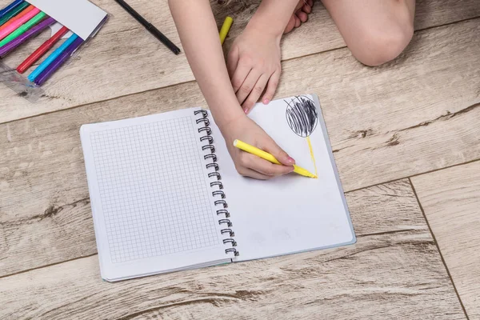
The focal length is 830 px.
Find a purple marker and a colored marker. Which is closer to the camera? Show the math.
Purple marker: pixel (58, 62), depth ≈ 113.0 cm
Colored marker: pixel (270, 158), depth ≈ 102.1 cm
Comparison: 102.1 < 113.0
Closer to the camera: colored marker
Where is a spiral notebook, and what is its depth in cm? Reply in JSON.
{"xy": [205, 191], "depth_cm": 106.7}
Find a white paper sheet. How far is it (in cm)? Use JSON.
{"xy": [287, 195], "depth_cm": 106.3}
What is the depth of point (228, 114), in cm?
105.0
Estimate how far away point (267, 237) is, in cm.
104.9
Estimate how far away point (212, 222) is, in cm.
105.3
